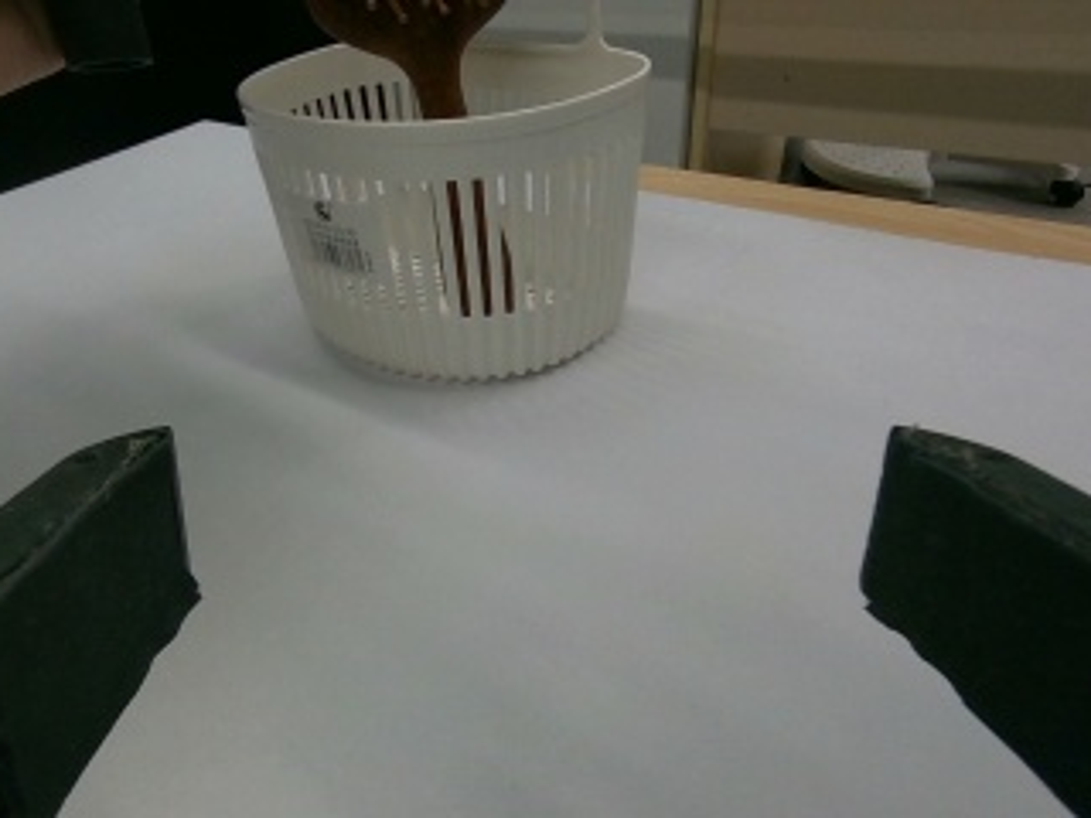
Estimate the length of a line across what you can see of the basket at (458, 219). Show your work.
Actual size ≈ 13.4 cm
Edge pixels: (277, 223), (634, 194)
Size in pixels = √((634 - 277)² + (223 - 194)²) = 358 px
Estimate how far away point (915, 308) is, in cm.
30.3
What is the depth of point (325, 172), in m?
0.247
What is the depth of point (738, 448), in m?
0.245
